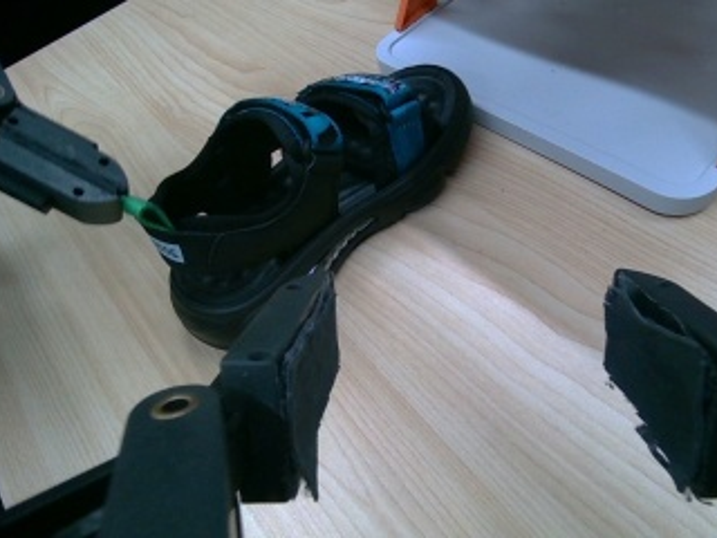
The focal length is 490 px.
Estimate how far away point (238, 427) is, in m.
0.07
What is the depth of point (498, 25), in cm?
33.7
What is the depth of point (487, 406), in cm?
20.7
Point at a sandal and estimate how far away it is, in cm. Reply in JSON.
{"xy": [314, 169], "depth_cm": 21.2}
